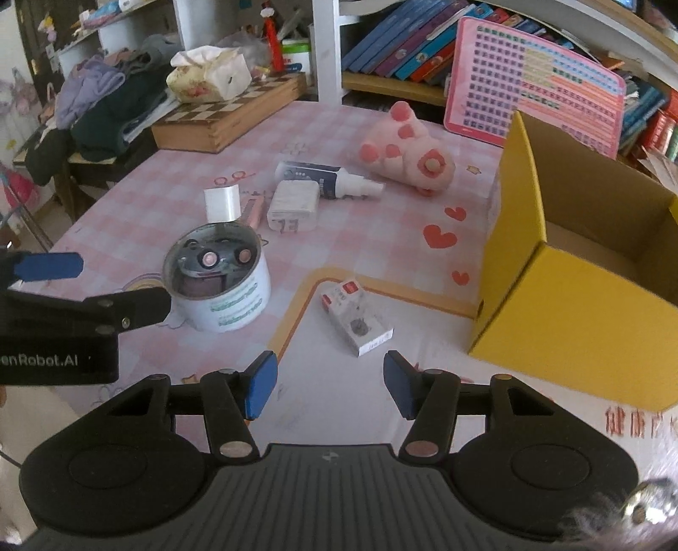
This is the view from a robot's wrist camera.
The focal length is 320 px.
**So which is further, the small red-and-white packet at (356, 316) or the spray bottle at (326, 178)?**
The spray bottle.

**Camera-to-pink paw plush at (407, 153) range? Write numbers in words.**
Thirty centimetres.

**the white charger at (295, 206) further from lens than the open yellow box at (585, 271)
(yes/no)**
Yes.

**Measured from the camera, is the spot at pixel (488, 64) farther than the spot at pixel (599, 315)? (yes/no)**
Yes.

